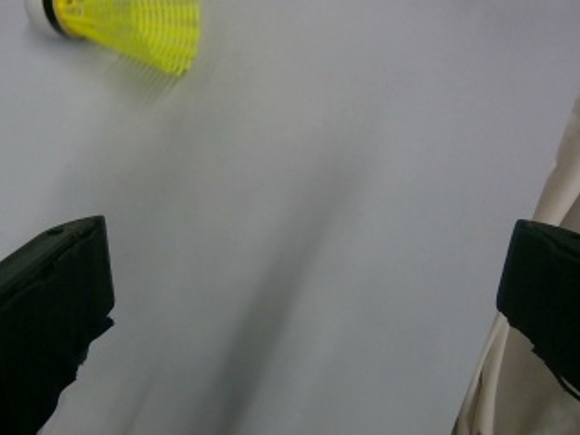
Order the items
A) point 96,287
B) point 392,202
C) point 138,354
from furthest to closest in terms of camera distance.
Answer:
point 392,202 > point 138,354 > point 96,287

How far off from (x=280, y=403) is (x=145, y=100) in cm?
17.2

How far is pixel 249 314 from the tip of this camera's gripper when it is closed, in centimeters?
9.8

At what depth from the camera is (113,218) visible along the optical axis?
0.198 metres

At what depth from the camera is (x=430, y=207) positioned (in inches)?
8.44

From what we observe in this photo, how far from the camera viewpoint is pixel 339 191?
8.30 inches

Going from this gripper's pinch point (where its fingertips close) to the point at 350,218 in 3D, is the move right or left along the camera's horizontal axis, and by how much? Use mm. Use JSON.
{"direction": "right", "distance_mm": 28}

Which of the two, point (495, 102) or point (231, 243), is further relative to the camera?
point (495, 102)

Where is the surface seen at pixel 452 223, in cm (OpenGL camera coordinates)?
(8.6, -0.3, -21.4)

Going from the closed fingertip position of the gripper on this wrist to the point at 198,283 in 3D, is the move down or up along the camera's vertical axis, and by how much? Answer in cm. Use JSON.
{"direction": "down", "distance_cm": 2.6}

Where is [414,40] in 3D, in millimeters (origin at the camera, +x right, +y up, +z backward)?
(69, 99, -224)

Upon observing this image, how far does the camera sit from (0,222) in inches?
7.57

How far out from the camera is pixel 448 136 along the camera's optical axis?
22.0 cm

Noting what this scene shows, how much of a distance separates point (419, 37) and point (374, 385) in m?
0.190

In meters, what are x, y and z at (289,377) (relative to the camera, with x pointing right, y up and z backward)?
(-0.001, -0.081, -0.197)

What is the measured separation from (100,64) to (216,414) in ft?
0.631

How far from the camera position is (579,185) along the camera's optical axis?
0.239 m

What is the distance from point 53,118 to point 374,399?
0.725 ft

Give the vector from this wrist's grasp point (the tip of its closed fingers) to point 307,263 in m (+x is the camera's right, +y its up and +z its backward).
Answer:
(0.005, -0.016, -0.091)

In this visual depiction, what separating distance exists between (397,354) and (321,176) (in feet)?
0.326

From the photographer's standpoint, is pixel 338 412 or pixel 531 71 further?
pixel 531 71

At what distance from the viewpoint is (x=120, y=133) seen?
0.203 m

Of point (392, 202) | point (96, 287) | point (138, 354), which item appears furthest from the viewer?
point (392, 202)

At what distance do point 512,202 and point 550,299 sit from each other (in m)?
0.158

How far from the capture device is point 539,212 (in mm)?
237

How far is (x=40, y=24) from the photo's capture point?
0.191 m
